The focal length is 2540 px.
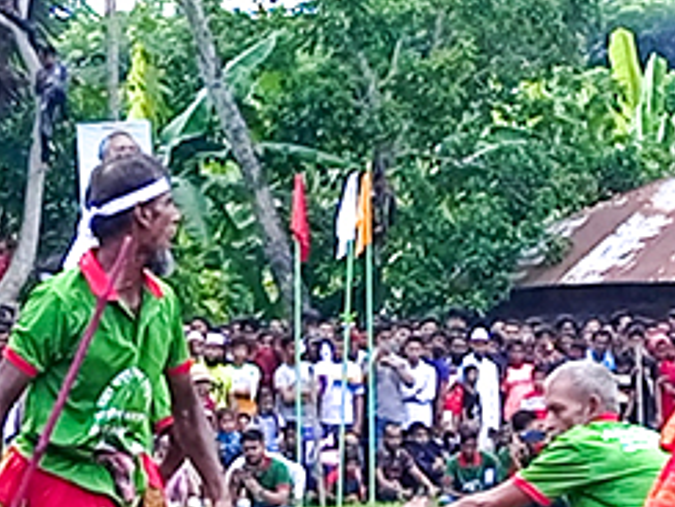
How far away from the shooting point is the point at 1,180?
2625 cm

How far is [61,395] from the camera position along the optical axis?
6.76 m

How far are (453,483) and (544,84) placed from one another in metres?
9.54

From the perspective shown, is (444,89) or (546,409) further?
(444,89)

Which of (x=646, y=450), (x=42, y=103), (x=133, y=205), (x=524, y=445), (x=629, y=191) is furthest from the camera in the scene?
(x=629, y=191)

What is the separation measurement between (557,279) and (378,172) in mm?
3647

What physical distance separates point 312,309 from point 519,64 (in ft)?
11.5

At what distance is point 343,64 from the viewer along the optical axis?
2651cm

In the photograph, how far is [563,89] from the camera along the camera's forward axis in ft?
103

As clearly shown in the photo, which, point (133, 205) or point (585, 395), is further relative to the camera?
point (585, 395)

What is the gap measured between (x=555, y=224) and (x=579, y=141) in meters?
1.04

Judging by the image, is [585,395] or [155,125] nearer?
[585,395]

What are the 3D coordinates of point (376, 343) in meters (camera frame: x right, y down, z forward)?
(0.36, 0.83, 23.68)

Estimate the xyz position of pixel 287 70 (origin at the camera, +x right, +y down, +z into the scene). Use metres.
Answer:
(-0.52, -1.93, 26.86)

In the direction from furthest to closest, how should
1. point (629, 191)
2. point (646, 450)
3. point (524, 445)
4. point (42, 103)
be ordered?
point (629, 191), point (42, 103), point (524, 445), point (646, 450)

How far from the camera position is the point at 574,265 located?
29988mm

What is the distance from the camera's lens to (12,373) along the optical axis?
22.2 ft

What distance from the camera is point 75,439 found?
6843 millimetres

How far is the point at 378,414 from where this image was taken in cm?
2297

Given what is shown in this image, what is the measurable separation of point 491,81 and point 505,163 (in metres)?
1.71

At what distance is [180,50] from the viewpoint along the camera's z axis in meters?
29.1

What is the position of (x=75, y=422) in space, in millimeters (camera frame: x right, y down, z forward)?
(-708, 459, 6855)

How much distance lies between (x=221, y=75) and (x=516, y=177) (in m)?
4.21
